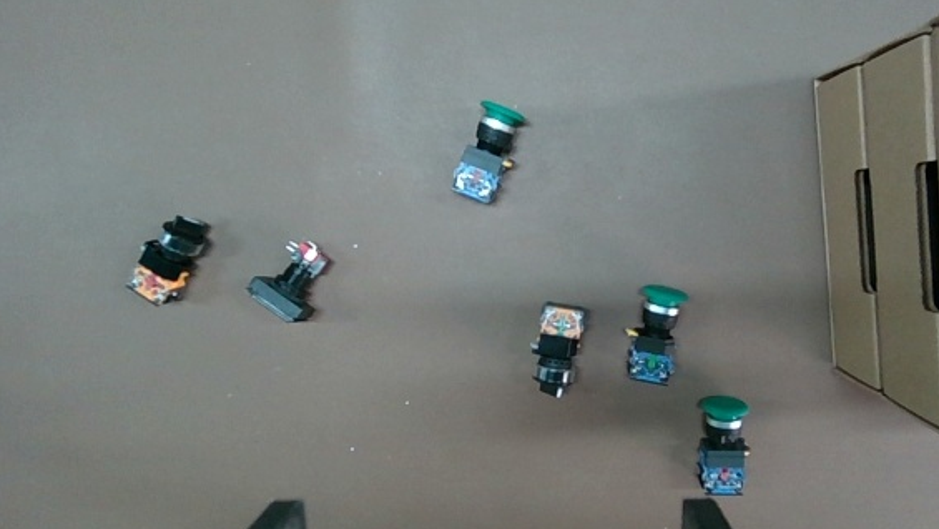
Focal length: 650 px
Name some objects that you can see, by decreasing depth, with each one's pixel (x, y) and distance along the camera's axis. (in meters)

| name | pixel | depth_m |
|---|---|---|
| green push button switch | [715, 408] | 0.540 |
| green push button switch | [658, 295] | 0.527 |
| green push button switch | [511, 117] | 0.513 |
| beige cardboard box | [846, 183] | 0.484 |

